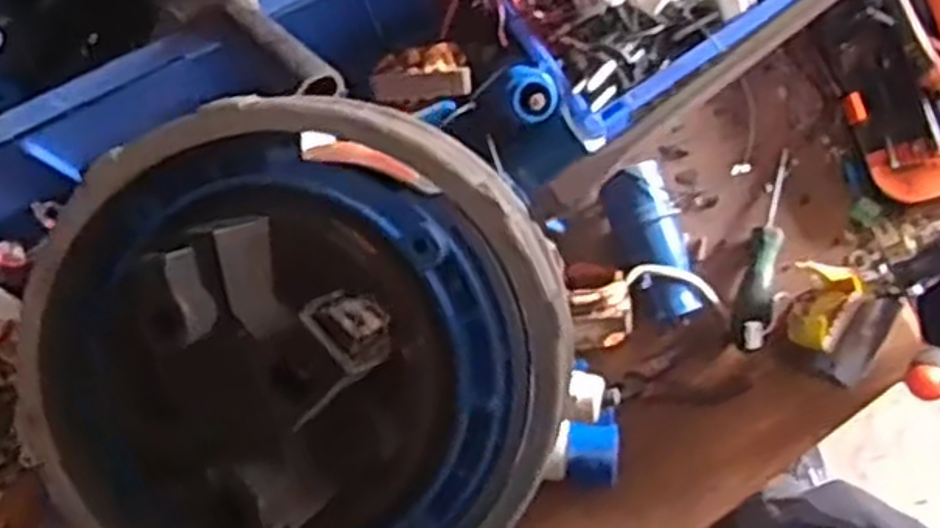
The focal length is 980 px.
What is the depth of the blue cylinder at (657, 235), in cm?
84.8
